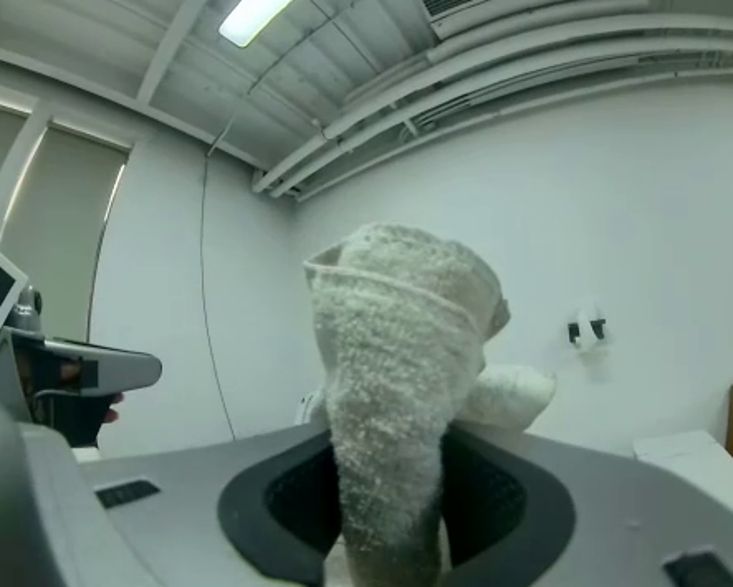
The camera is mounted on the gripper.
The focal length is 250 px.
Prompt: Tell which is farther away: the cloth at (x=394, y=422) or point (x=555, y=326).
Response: point (x=555, y=326)

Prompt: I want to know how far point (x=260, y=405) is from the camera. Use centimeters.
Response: about 196.9 cm

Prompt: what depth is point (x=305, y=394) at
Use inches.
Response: about 87.6 in

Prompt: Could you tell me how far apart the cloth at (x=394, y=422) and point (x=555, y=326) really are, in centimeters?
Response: about 146.5 cm

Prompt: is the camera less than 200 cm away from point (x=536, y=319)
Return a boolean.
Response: true

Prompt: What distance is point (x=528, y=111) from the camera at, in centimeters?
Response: about 126.9 cm

